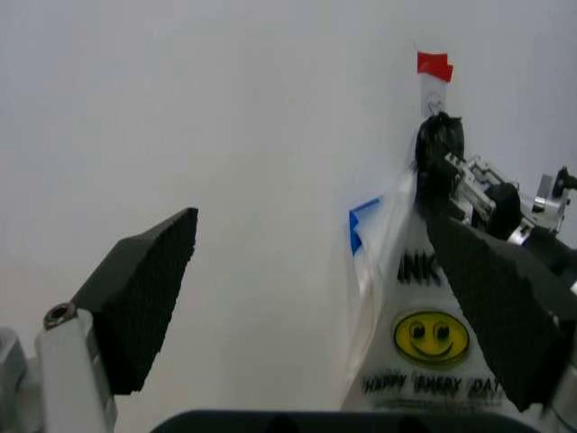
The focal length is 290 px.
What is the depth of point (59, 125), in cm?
42.4
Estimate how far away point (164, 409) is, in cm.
46.1
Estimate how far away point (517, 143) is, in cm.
48.6
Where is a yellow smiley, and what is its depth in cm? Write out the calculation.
Location: (431, 338)
Edge pixels: (394, 339), (468, 339)
Apparent size = 468 - 394 = 74 px
Real size ~ 11.0 cm
Depth = focal length * real size / apparent size = 290 * 11.0 / 74 = 43.1 cm
